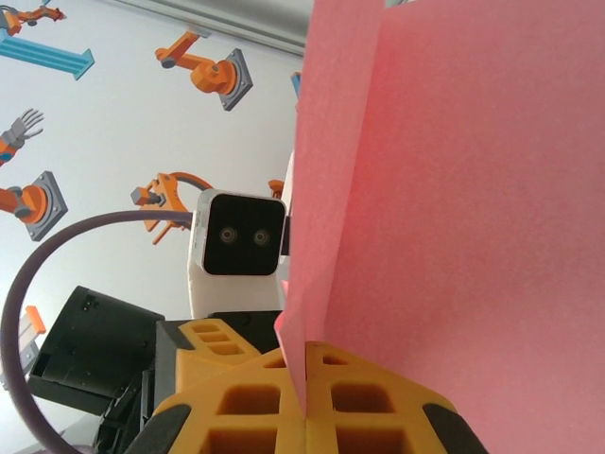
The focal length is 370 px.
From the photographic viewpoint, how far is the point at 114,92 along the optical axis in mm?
654

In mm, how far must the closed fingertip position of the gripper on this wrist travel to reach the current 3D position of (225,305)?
102

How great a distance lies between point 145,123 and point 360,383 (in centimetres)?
70.2

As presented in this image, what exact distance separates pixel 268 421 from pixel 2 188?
73.3cm

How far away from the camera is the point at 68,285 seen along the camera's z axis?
24.89 inches

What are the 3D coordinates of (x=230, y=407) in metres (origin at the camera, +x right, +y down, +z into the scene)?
(-0.014, 0.035, 0.071)

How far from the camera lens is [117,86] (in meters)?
0.655

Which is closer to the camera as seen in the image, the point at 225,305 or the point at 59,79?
the point at 225,305

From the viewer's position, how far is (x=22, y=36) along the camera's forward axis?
2.003ft

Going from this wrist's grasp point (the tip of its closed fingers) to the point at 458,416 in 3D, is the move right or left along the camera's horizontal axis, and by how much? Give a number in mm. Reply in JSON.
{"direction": "right", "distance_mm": 25}

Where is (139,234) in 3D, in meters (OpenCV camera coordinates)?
(-0.296, 0.014, 0.670)

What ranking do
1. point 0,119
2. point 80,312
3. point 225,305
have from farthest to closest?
point 0,119
point 80,312
point 225,305

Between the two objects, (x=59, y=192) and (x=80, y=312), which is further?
(x=59, y=192)

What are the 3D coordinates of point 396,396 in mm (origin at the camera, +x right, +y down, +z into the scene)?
(17, 31, 66)

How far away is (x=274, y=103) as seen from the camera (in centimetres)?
74.2

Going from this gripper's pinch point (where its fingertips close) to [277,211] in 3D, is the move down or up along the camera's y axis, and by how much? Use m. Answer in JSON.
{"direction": "up", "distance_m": 0.042}

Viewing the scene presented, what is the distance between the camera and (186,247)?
694 millimetres

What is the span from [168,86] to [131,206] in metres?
0.230

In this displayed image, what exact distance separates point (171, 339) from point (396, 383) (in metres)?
0.084

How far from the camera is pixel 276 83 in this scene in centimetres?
74.3

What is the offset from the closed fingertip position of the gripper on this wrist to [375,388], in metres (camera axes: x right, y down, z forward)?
(0.013, -0.003, -0.022)

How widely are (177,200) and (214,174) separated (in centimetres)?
8.3

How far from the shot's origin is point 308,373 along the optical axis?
7.5cm

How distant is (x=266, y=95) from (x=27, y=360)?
62.6 centimetres

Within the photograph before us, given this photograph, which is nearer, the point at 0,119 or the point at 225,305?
the point at 225,305

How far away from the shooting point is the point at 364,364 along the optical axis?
7.9 centimetres

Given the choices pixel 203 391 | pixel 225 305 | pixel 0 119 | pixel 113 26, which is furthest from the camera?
pixel 113 26
